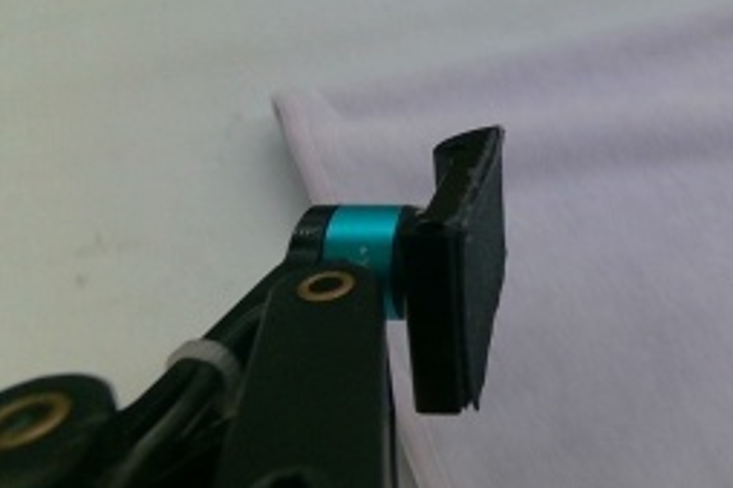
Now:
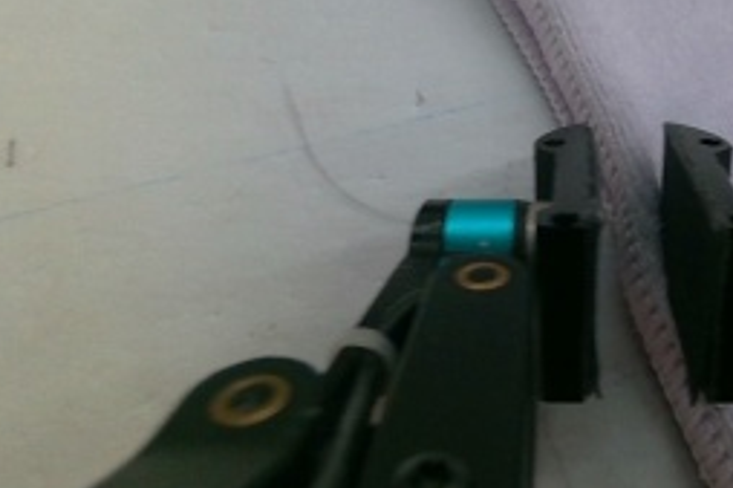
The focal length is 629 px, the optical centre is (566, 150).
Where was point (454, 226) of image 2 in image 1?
on the gripper
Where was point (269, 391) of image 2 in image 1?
on the gripper
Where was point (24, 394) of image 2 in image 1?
out of view
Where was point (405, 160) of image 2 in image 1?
out of view
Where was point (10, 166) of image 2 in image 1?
out of view
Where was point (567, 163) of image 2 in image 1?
on the gripper
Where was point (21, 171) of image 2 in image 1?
out of view
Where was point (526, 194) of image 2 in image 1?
on the gripper
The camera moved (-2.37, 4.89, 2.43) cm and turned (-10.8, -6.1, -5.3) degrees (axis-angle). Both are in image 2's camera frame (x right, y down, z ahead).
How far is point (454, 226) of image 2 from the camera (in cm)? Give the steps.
In image 1: it moves with the camera, so can't triangulate
Depth by eye ~ 7.8 cm
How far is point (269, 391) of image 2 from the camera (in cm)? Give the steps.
In image 1: it moves with the camera, so can't triangulate
Depth by eye ~ 5.5 cm
